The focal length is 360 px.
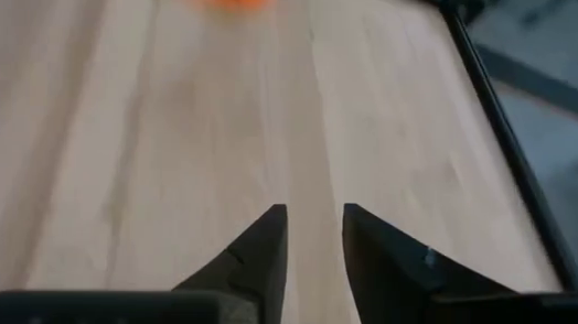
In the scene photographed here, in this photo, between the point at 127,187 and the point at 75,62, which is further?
the point at 75,62

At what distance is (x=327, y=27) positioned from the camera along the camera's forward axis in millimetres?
484

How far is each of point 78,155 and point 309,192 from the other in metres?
0.196

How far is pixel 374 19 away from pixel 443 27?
17.4cm

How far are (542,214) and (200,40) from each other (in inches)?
18.69

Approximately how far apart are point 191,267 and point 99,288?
0.061 metres

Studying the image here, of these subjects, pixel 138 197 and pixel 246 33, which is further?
pixel 246 33

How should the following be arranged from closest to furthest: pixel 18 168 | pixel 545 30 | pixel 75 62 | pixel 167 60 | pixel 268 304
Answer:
pixel 268 304 < pixel 18 168 < pixel 75 62 < pixel 167 60 < pixel 545 30

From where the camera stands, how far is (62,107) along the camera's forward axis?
0.272 meters

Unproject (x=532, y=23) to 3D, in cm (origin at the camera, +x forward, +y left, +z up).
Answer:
(344.7, -233.1, 132.8)

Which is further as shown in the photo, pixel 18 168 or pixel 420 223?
pixel 420 223

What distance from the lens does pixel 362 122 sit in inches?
16.56

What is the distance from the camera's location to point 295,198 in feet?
1.079

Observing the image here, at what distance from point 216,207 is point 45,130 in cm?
14.0

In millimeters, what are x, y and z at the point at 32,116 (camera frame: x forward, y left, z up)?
(259, 192, 34)

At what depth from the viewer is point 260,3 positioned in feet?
1.457

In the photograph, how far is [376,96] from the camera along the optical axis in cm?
45.8

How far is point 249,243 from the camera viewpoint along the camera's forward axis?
0.077 m

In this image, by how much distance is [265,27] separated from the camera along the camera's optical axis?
0.427 metres

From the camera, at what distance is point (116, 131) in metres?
0.283

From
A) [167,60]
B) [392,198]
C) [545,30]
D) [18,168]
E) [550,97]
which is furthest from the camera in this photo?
[545,30]

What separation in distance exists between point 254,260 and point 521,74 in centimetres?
335.5

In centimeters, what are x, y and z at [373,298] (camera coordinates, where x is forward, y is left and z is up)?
(8.1, -1.9, -3.1)
